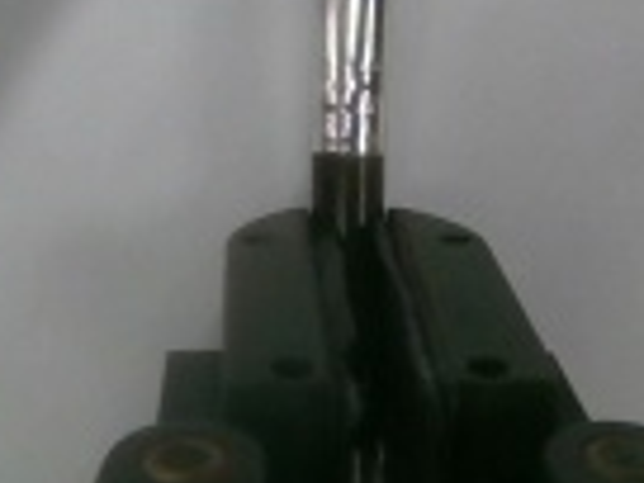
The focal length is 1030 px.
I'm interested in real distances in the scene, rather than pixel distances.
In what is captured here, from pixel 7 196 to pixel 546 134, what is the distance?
61mm

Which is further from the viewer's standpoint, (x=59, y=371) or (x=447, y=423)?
(x=59, y=371)

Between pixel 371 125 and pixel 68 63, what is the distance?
0.034 m

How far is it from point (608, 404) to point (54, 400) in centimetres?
6.3

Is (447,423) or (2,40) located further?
(2,40)

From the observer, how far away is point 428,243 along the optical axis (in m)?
0.091

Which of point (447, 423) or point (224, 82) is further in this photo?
point (224, 82)

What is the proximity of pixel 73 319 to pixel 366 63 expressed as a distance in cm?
4.2

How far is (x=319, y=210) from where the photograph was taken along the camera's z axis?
105 mm

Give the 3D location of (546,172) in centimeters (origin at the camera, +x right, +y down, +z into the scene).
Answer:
(2.6, -0.8, 12.0)

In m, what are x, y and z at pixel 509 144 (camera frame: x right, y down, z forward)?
(0.021, -0.011, 0.119)

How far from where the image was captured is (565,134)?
0.120 meters

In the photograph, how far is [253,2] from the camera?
11.5 cm

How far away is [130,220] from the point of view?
4.43 inches

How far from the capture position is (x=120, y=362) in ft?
0.368

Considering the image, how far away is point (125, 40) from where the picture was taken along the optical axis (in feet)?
0.370

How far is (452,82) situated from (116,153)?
3.9 cm

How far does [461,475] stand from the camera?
0.075 meters

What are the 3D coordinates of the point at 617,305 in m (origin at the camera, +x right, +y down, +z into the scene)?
(0.034, 0.007, 0.121)

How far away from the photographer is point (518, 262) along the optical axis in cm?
11.9

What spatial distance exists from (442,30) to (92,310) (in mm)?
51
